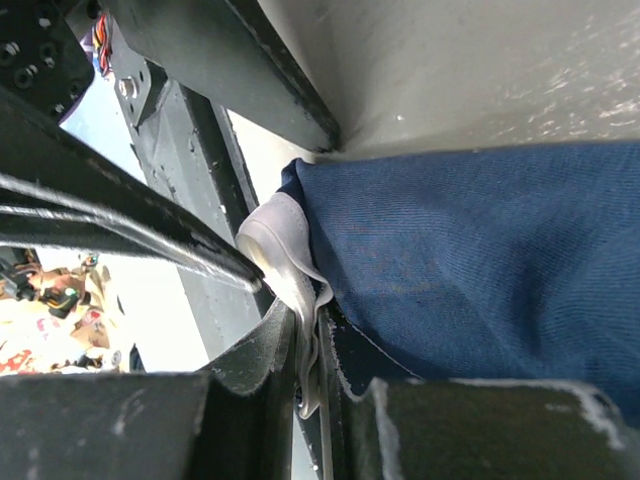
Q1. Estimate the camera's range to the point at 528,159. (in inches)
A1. Looks like 3.1 inches.

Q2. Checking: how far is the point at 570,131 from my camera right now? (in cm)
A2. I'd say 7.2 centimetres.

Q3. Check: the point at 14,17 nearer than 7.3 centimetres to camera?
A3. No.

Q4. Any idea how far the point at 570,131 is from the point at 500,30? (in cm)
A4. Just about 2.4 centimetres.

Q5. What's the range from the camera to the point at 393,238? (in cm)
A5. Roughly 10.1 centimetres.

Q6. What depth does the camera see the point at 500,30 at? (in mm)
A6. Approximately 76 millimetres.

